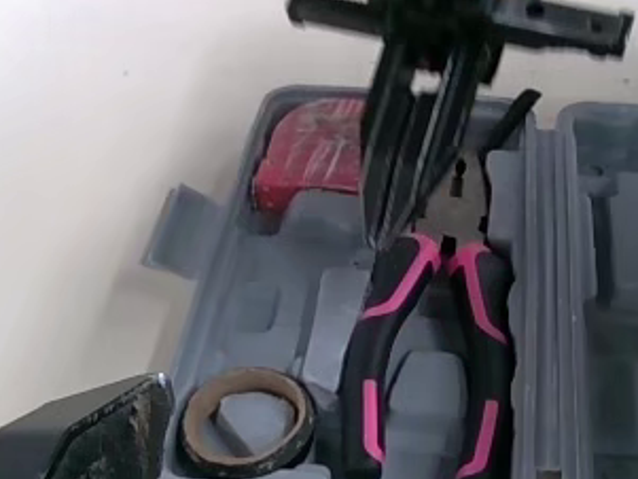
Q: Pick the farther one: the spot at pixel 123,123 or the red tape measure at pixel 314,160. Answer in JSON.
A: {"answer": "spot at pixel 123,123"}
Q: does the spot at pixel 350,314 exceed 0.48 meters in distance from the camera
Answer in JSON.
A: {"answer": false}
